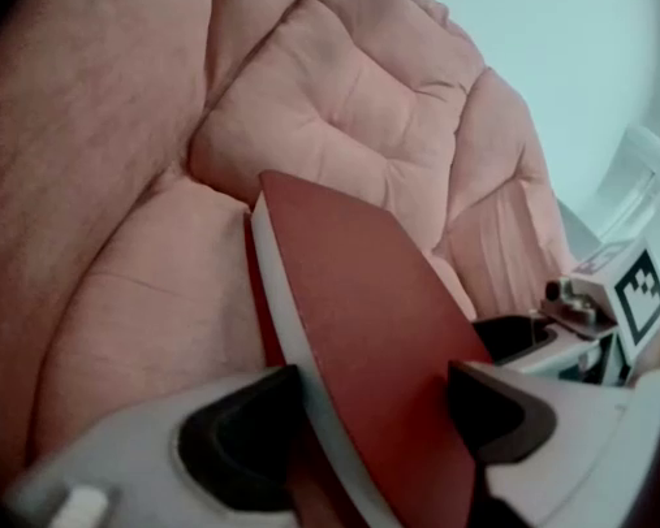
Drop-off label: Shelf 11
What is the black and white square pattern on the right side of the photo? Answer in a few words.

A fiducial marker tag

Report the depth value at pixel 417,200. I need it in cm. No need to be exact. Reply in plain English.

26 cm from the camera.

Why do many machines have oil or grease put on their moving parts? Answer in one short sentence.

It reduces friction and wear between the parts.

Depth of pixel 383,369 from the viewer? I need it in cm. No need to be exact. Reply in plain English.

Maybe 8 cm.

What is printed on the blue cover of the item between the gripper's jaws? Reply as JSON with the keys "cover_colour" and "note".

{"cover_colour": "red", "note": "The cover is red, not blue, and no printing can be seen on it."}

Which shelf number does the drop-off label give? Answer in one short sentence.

The label gives shelf 11.

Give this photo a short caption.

Gripper holding an object by padded upholstery

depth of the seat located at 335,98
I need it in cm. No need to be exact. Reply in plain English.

About 21 cm from the camera.

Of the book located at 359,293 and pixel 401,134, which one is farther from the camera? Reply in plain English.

Farther: pixel 401,134

